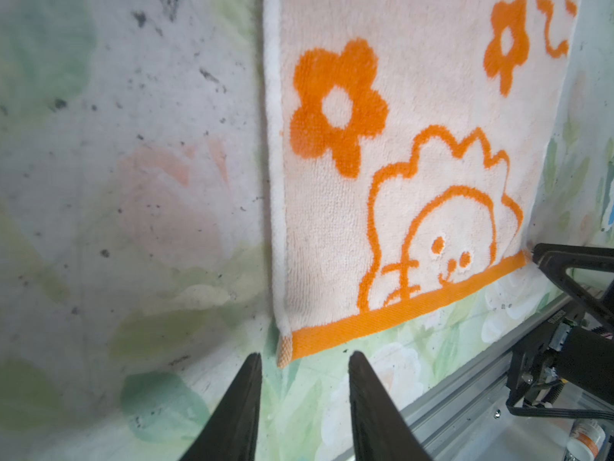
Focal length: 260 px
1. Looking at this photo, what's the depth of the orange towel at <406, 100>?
12.6 cm.
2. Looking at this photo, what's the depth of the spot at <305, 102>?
10.1 cm.
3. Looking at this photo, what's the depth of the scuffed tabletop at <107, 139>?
7.5 cm.
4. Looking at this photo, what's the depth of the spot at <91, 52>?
6.9 cm.
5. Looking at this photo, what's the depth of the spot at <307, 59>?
9.8 cm.
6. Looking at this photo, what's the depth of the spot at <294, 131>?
10.2 cm.
